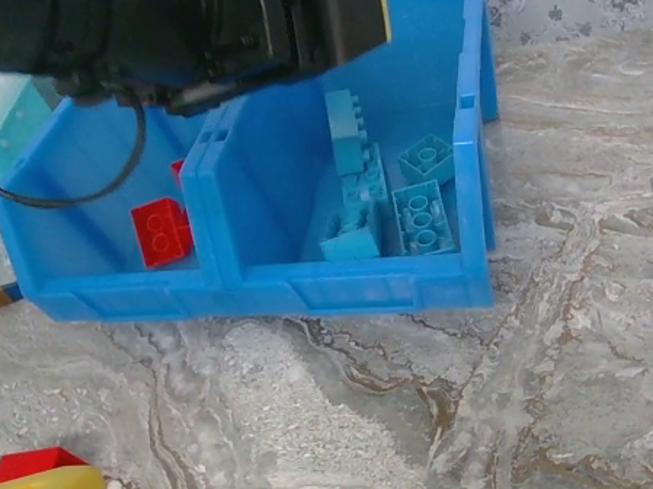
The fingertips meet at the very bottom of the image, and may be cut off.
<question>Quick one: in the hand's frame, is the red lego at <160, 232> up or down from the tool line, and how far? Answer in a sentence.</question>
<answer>Move the gripper 8cm down.</answer>
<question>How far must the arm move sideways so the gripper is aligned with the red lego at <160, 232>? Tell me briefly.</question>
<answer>Around 17cm left.</answer>
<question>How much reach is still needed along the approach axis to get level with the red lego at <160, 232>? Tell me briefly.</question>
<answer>Around 33cm to go.</answer>
